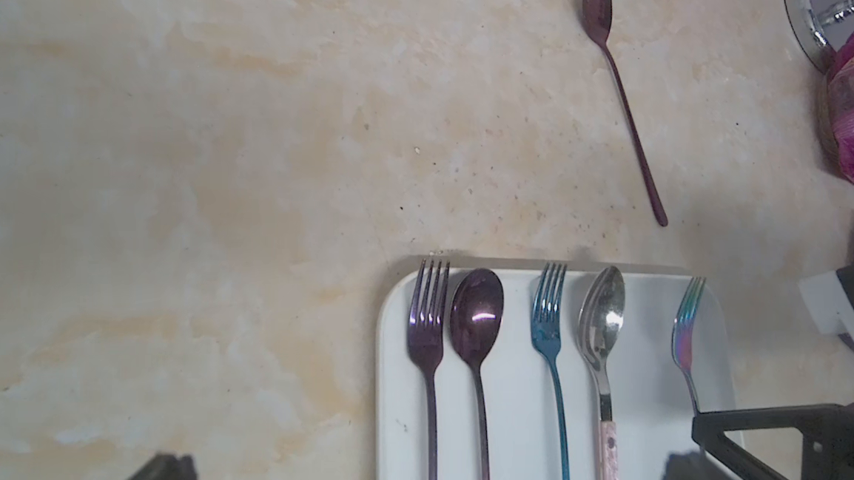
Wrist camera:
TCP to the purple fork seen at (428,293) along tool axis: 16.2 cm.
the purple fork seen at (428,293) left or right of hand: Right.
the white tray seen at (645,379) forward offset from the gripper tips along the approach axis: 19.2 cm.
TCP lateral offset to the white tray seen at (645,379): Right by 17.3 cm.
the silver spoon seen at (601,315) sideways correction: Right by 13.3 cm.
the silver spoon seen at (601,315) forward separation from the jaw tips along the approach axis: 19.4 cm.
